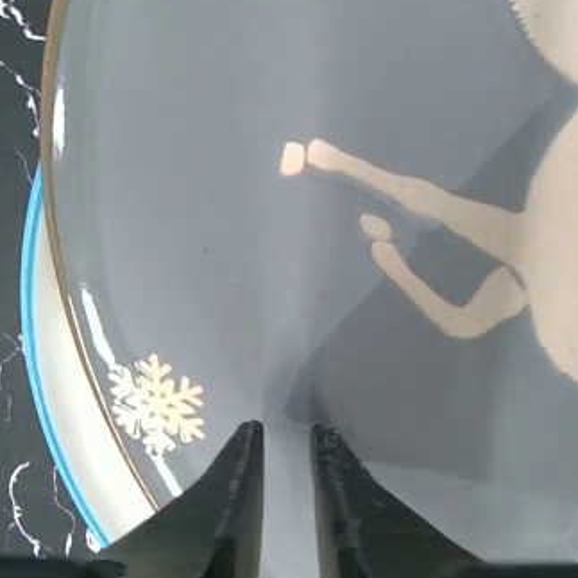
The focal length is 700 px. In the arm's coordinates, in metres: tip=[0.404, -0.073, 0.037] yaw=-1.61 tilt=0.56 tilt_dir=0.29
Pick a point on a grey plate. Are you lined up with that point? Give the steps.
Grey plate: pixel (534, 235)
Spot straight below the gripper: (310, 410)
Error right in the picture ≈ 0.046 m
Error up in the picture ≈ 0.044 m
Picture right, in the arm's axes = (cos(yaw), sin(yaw)) = (cos(-1.61), sin(-1.61)) = (-0.039, -0.999)
Picture up, in the arm's axes = (-sin(yaw), cos(yaw)) = (0.999, -0.039)
Move = error right × picture right + error up × picture up = 0.046 × (-0.039, -0.999) + 0.044 × (0.999, -0.039) = (0.042, -0.048) m
New position = tip + move = (0.404, -0.073) + (0.042, -0.048) = (0.446, -0.121) m
Length of the move = √(0.042² + (-0.048)²) = 0.064 m
Lined up (within 0.02 m)? 0.064 ≥ 0.02, so no
